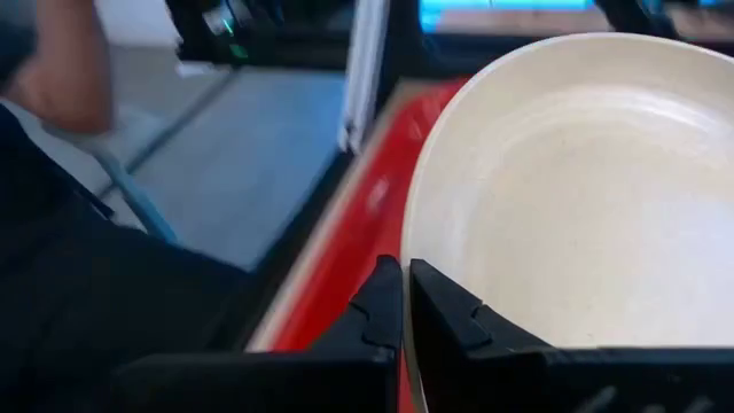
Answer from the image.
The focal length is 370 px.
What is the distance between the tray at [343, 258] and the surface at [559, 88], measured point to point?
13.8 cm
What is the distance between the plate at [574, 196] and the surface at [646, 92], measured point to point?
5.9 cm
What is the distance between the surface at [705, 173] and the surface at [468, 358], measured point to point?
15.7 cm
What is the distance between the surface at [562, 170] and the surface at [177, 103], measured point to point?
200.5 cm
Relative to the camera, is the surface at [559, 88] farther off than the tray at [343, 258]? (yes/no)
no
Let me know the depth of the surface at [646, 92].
15.6 cm
